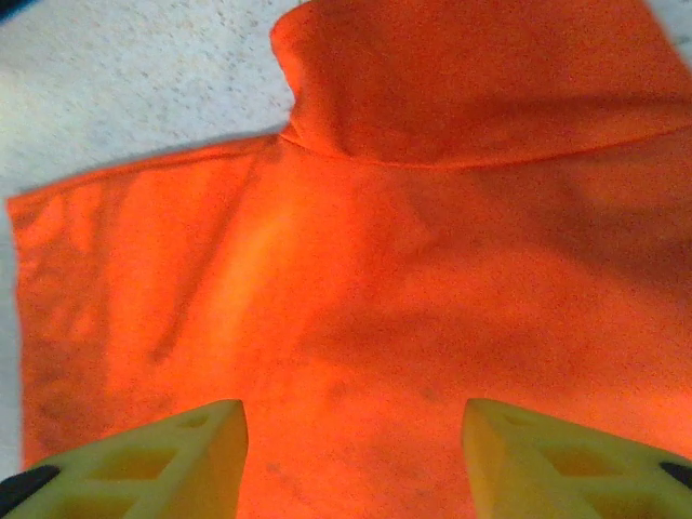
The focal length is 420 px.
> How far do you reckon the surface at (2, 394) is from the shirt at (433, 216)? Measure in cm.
approximately 50.9 cm
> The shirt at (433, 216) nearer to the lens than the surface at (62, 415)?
yes
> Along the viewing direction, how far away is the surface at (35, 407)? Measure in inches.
approximately 16.0 in
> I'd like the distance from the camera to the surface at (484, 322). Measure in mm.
approximately 182 mm
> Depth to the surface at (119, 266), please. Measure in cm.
approximately 32.4 cm
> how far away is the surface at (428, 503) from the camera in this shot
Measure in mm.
approximately 197 mm
